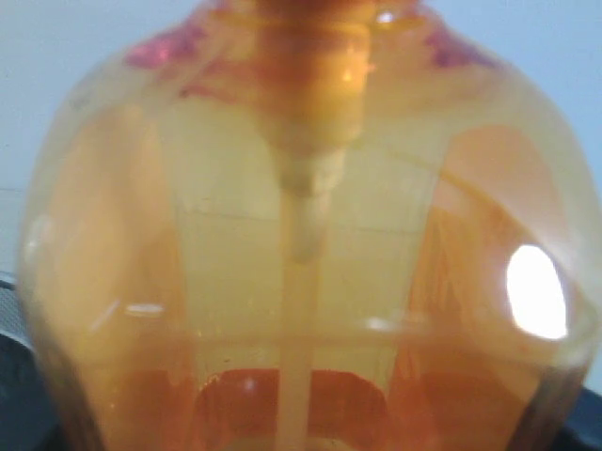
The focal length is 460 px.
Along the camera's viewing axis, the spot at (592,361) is 287 millimetres out.
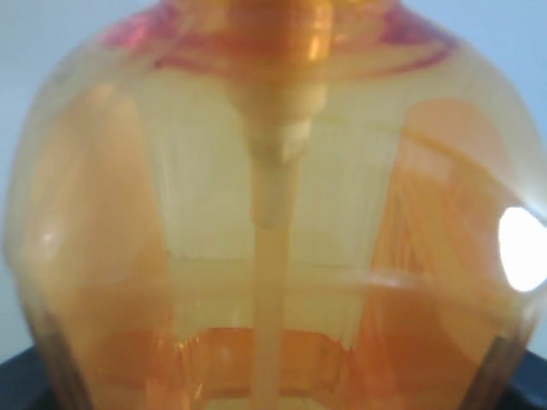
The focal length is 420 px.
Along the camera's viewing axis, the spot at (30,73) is 363 millimetres out.
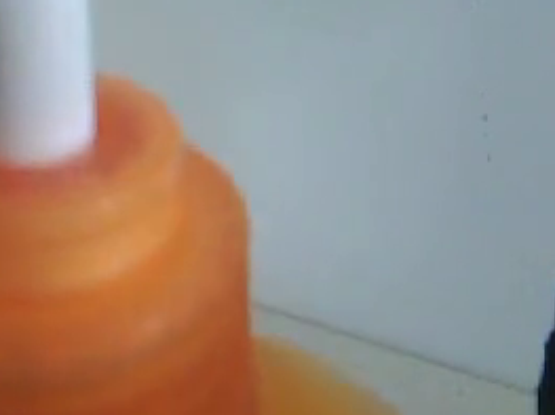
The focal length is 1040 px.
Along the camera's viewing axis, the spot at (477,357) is 445 millimetres out.
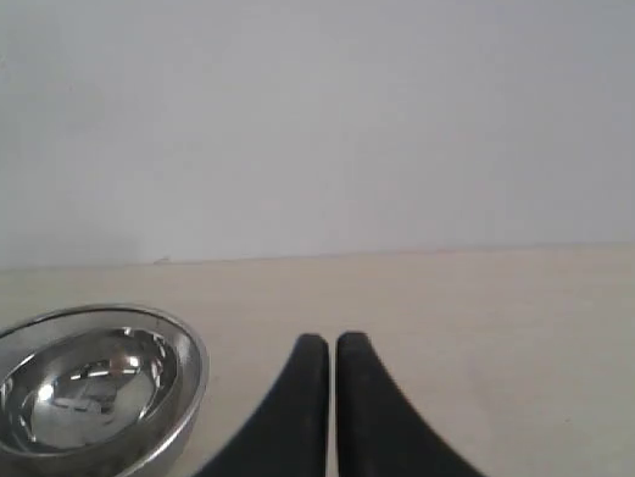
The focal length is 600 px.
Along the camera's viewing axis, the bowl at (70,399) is 488 millimetres out.
